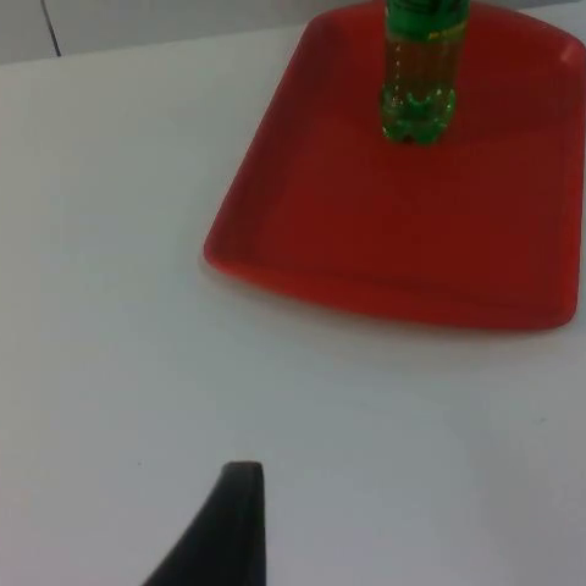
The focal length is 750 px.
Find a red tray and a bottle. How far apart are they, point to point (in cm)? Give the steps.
Red tray: pixel (454, 232), depth ~ 54.4 cm
Bottle: pixel (425, 29), depth ~ 52.7 cm
Difference in the image plane ~ 14.2 cm
Depth difference = 54.4 - 52.7 = 1.7 cm
Total distance = sqrt(difference in the image plane**2 + depth difference**2) = sqrt(14.2**2 + 1.7**2) = 14.3 cm
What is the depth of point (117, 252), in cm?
54.9
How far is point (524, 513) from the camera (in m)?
0.410
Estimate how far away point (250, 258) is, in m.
0.531
